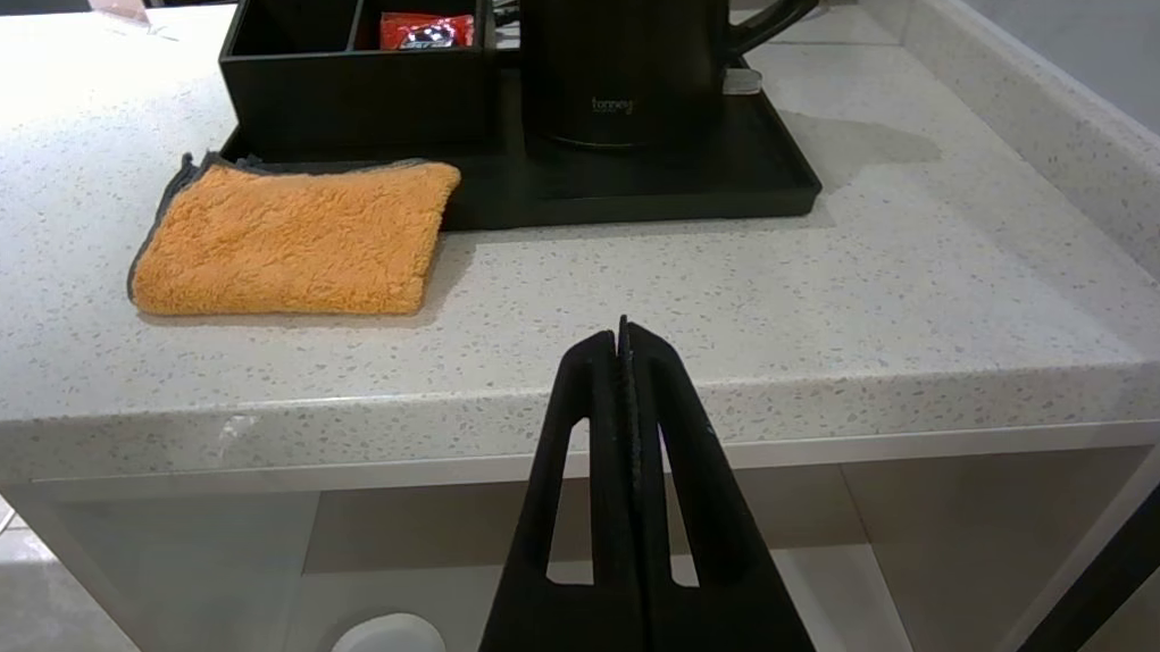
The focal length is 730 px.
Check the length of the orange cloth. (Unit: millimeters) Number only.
147
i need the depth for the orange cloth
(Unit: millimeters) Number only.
372
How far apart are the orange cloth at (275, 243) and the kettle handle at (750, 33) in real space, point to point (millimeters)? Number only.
320
